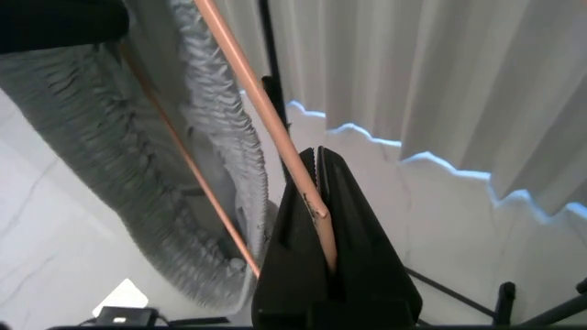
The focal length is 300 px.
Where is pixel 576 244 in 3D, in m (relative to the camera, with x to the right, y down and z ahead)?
(1.048, 0.292, 1.077)

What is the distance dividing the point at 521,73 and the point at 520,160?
1.076 ft

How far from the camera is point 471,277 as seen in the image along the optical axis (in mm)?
1043

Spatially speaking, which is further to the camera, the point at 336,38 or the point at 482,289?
the point at 336,38

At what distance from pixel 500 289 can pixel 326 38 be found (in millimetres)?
1149

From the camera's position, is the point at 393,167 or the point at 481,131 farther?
the point at 393,167

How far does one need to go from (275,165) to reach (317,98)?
1.475 ft

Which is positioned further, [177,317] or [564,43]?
[177,317]

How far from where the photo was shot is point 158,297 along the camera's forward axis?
1.12 metres

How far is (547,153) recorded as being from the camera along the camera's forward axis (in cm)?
102.8

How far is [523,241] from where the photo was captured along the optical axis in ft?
3.63

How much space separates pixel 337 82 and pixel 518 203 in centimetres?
93.4

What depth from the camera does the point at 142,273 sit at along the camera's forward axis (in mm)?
1193

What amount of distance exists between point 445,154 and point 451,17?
24.07 inches

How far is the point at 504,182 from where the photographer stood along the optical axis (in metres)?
1.18

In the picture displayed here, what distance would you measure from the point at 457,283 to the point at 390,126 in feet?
2.42

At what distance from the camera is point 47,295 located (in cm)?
116.7

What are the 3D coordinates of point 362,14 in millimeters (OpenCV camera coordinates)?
(276, -587, 1143)

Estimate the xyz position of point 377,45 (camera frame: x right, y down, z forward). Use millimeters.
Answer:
(348, -487, 1197)

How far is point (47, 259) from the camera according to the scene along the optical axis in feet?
4.17

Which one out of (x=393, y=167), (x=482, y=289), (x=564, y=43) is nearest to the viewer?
(x=564, y=43)

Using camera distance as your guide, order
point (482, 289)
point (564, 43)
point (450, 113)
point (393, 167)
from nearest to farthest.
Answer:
point (564, 43)
point (482, 289)
point (450, 113)
point (393, 167)

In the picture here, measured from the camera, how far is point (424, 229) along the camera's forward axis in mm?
1185
